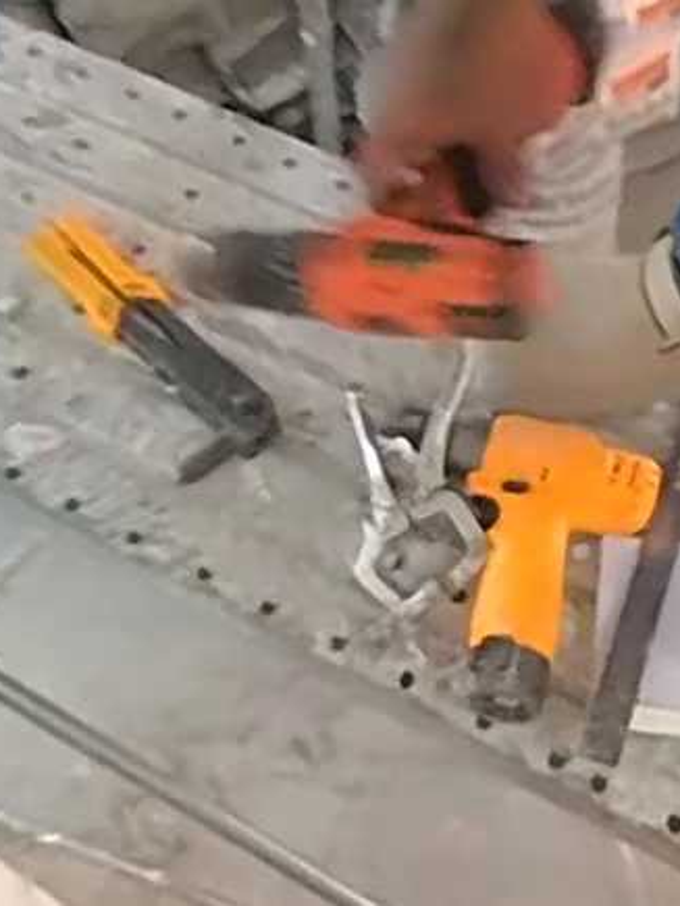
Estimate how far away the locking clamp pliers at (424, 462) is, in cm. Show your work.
Opposite edges: (463, 344), (472, 577)
Actual size across the view ≈ 15.4 cm
Size in the image = √((472 − 463)² + (577 − 344)²) = 233 px
Focal length ≈ 1180 px
Depth = focal length × actual size ÷ size in the image = 1180 × 15.4 ÷ 233 = 78.0 cm
